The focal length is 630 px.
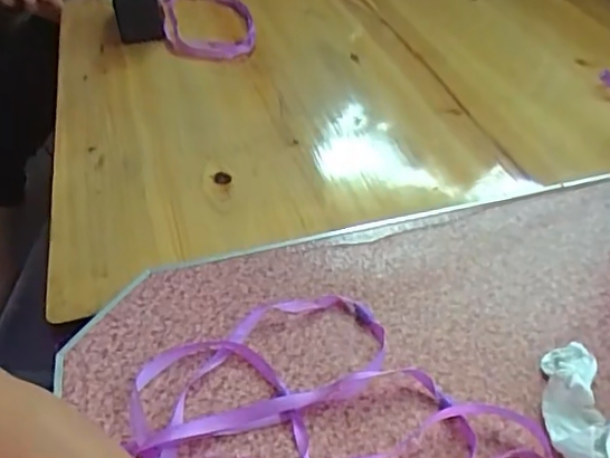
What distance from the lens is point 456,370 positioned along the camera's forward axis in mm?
437

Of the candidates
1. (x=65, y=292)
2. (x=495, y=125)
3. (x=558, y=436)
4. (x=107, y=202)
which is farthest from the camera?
(x=495, y=125)

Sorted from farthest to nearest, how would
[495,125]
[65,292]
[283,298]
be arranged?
[495,125]
[65,292]
[283,298]

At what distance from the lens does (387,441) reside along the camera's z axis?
401 millimetres

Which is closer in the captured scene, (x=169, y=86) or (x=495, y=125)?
(x=495, y=125)

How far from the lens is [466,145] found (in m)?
0.74

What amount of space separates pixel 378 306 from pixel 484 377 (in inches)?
3.69

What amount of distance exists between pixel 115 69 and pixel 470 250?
57.5 centimetres

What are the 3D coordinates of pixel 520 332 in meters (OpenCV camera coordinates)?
(0.157, 0.075, 0.457)

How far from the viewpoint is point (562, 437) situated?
15.08 inches

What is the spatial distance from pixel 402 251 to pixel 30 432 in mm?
308

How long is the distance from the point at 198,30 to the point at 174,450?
32.76 inches

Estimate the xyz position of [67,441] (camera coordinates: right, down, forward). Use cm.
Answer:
(-13.1, 11.8, 35.4)

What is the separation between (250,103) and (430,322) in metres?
0.42

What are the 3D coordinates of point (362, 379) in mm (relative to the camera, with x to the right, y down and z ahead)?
(39, 102, 431)

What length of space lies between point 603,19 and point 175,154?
82.9 centimetres

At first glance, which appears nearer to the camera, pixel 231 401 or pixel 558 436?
pixel 558 436

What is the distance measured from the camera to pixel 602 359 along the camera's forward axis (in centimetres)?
43.7

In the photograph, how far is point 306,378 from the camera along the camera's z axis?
1.444 feet

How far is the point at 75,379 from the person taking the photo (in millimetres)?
447

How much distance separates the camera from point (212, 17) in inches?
40.71

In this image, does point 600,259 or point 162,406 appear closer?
point 162,406

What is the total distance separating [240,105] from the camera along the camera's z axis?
0.78 meters
